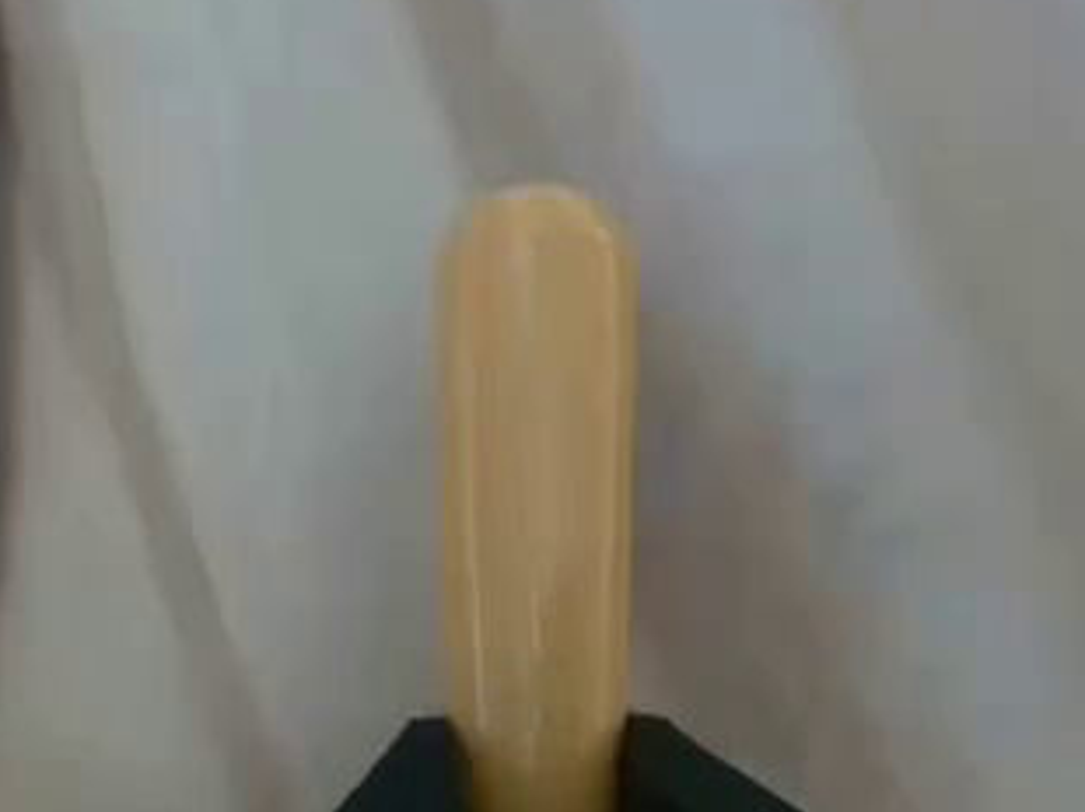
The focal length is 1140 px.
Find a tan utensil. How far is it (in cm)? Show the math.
Location: (530, 446)
Edges: (449, 682), (628, 682)
Span in the image = 628 - 449 = 179 px
True span ≈ 1.7 cm
Distance from the camera = focal length · true span / span in the image = 1140 · 1.7 / 179 = 10.8 cm
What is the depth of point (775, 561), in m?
0.125
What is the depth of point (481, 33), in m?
0.130
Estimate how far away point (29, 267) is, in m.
0.126
